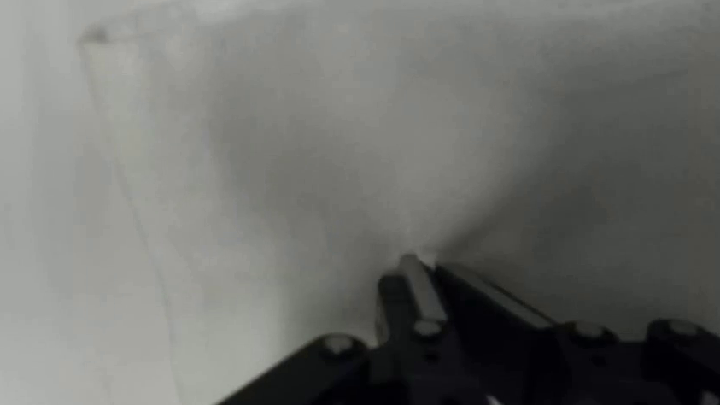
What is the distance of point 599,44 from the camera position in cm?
16.2

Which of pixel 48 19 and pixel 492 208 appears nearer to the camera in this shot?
pixel 492 208

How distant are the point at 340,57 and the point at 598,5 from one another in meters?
0.066

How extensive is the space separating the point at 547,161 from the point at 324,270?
0.235ft

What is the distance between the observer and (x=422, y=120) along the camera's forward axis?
0.570ft

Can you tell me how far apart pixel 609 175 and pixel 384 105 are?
62mm

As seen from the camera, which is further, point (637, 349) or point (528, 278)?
point (528, 278)

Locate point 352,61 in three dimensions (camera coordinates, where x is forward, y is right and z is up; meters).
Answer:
(0.174, -0.002, 0.039)

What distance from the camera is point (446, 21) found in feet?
0.553

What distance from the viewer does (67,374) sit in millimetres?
246

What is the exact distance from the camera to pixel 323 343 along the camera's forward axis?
11.9 cm

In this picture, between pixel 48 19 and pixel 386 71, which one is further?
pixel 48 19

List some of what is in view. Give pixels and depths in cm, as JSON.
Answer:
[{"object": "towel", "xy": [319, 138], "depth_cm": 18.0}]

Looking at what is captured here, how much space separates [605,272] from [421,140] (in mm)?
62

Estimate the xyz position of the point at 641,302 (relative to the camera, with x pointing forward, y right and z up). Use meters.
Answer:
(0.175, 0.077, -0.028)

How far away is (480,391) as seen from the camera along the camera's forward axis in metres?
0.102

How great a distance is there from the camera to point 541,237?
0.177m

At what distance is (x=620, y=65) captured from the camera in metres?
0.162
